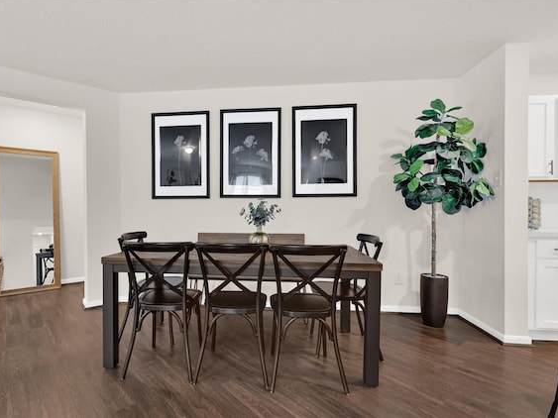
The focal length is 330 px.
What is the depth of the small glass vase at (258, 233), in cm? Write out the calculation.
Opposite edges: (249, 238), (269, 238)
Physical size ≈ 17.2 cm
Size in pixels = 269 − 249 = 20 px
Depth = focal length × physical size / size in pixels = 330 × 17.2 / 20 = 283.8 cm
